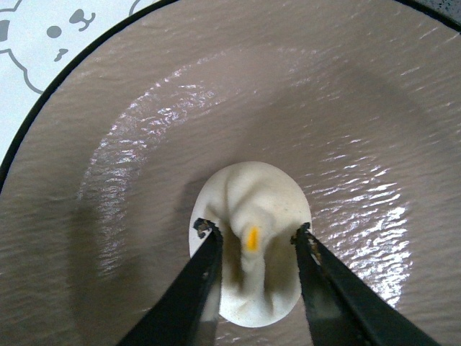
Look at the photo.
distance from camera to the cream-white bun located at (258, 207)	9.5 cm.
